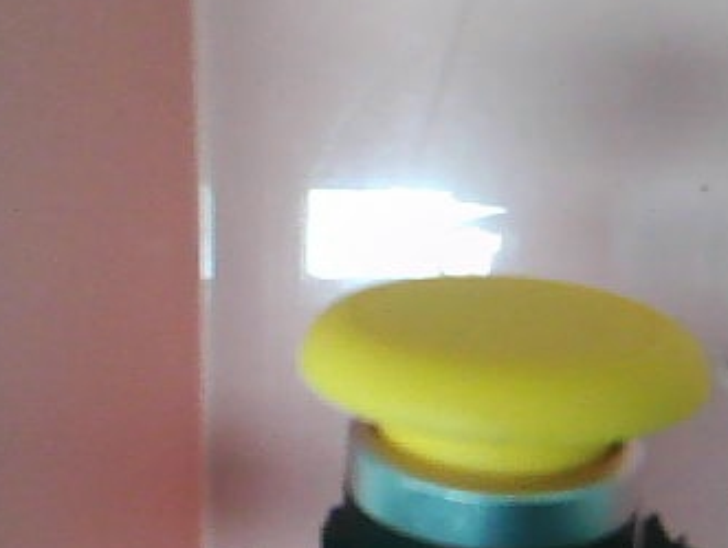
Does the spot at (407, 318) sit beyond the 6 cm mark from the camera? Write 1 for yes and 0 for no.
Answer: 1
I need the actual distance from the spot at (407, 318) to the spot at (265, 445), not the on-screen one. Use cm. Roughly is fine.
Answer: 11
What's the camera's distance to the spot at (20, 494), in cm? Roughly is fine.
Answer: 17
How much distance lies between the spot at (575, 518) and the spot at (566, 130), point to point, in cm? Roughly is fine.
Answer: 12
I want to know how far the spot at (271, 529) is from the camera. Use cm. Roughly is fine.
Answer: 21
